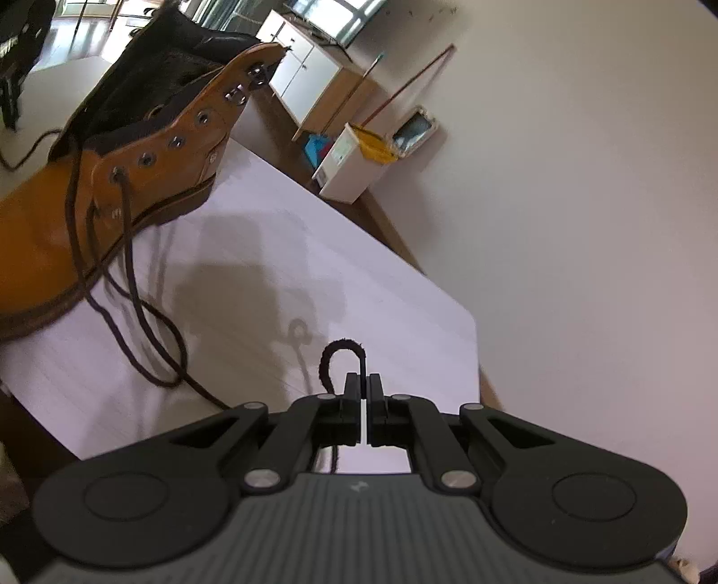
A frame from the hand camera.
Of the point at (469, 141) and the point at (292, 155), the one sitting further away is the point at (292, 155).
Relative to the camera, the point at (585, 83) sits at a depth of one hundred three centimetres.
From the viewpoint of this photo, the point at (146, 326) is nineteen centimetres away.
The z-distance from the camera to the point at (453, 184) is one hundred sixty-one centimetres.
